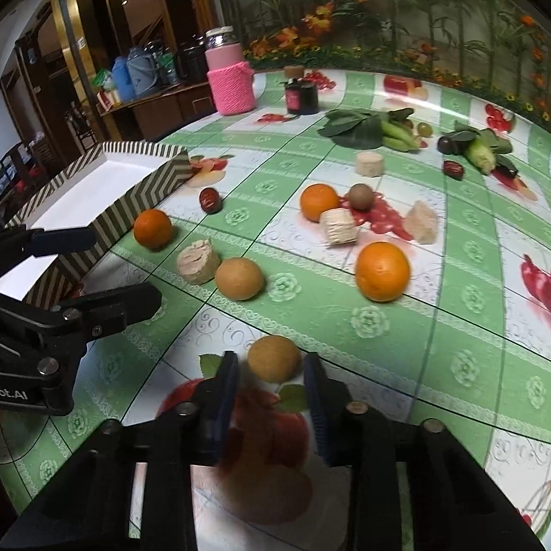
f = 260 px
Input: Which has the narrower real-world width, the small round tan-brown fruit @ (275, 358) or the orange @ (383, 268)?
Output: The small round tan-brown fruit
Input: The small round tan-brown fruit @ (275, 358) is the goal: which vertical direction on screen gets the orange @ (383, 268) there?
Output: Down
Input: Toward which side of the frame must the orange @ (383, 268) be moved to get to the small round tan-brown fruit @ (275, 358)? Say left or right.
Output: Left
